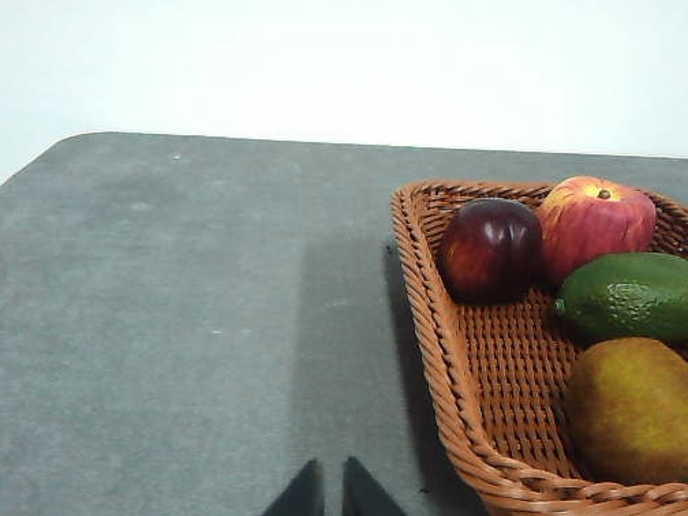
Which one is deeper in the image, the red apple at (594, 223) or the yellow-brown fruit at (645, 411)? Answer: red apple
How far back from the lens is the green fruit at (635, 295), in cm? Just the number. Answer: 32.6
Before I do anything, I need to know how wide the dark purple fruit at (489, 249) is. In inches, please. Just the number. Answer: 2.4
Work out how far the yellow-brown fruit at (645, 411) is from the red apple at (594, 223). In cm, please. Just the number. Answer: 14.9
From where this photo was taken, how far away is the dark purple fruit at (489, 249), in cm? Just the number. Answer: 36.3
